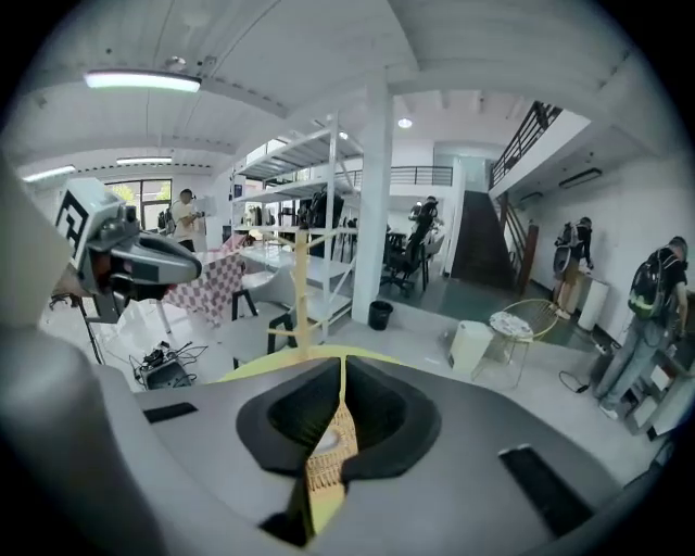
Distance from camera: which is greater, point (431, 186) or point (370, 292)? -> Point (431, 186)
For this image, determine the depth of point (480, 184). -> 5.05 meters
Would point (242, 358) be farther from the viewpoint than point (399, 166)? -> No
i need the depth for point (426, 154) -> 5.32 meters
